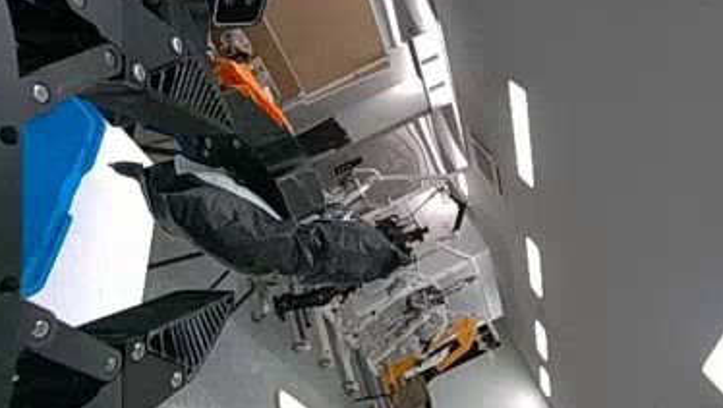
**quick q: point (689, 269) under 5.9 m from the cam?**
yes

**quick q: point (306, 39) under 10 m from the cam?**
yes

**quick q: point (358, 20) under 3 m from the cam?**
no

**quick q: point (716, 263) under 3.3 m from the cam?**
yes

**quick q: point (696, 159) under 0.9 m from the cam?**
no

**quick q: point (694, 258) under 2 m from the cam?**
no

